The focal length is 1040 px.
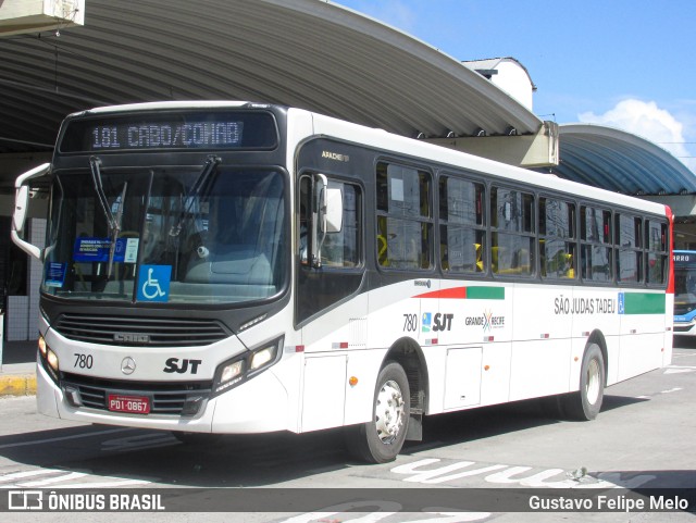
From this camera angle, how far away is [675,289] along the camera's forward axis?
34.6m

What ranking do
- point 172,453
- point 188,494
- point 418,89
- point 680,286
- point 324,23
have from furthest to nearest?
point 680,286
point 418,89
point 324,23
point 172,453
point 188,494

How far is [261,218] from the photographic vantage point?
28.3 ft

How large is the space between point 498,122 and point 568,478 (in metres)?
19.8

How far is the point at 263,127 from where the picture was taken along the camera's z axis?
8.80 metres

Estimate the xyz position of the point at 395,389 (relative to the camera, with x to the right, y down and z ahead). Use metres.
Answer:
(0.46, 1.26, 10.19)

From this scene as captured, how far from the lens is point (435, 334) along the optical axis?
35.5 feet

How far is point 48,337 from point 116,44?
12.0 m

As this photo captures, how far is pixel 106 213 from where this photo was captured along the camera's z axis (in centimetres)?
902

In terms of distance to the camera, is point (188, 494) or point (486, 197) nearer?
point (188, 494)

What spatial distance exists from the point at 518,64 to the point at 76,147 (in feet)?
216

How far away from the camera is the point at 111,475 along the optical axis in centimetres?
905

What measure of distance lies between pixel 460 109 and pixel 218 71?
750 cm

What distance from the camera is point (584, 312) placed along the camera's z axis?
1451 centimetres

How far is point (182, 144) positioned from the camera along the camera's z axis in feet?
29.3

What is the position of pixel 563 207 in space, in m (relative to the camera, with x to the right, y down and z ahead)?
(2.93, -0.74, 14.12)

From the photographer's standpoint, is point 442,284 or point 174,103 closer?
point 174,103

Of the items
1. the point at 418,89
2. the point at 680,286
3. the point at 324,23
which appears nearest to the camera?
the point at 324,23

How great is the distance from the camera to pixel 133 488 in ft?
27.7

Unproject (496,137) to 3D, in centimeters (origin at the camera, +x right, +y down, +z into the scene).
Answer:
(420, -351, 2944)

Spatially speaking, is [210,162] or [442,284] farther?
[442,284]

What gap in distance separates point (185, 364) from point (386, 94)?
1769 cm

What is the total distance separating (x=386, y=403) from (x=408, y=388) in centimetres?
42
